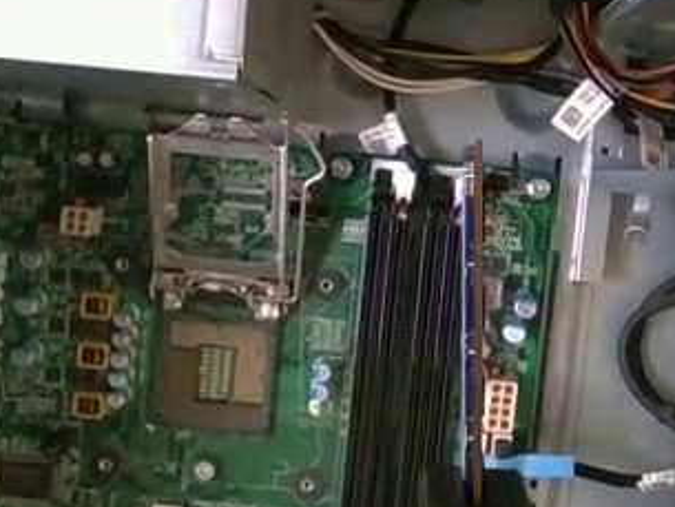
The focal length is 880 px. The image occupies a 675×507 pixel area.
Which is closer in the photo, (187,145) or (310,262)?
(187,145)

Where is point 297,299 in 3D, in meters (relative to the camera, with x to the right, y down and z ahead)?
(-0.014, 0.017, 0.327)

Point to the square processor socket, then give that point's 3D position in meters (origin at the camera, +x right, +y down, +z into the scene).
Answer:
[222, 218], at (-0.042, -0.013, 0.326)

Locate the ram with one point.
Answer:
(472, 328)

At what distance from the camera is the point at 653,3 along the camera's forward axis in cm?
22.7

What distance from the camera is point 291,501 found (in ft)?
1.095

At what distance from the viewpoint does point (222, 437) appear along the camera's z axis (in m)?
0.333

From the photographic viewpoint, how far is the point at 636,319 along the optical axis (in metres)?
0.326

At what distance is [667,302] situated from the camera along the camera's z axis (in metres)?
0.322

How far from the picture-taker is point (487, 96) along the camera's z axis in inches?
12.80

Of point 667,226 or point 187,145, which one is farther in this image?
point 667,226

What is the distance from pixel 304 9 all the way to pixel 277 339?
0.399 feet

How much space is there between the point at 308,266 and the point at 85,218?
8.2 cm

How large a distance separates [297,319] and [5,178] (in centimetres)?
11.9

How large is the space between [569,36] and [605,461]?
6.69 inches

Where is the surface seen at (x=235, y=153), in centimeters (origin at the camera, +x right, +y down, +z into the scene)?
(-3.4, -3.4, 29.8)

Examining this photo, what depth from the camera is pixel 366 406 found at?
0.323 m

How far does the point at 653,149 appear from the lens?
0.280 metres

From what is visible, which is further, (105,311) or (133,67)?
(105,311)
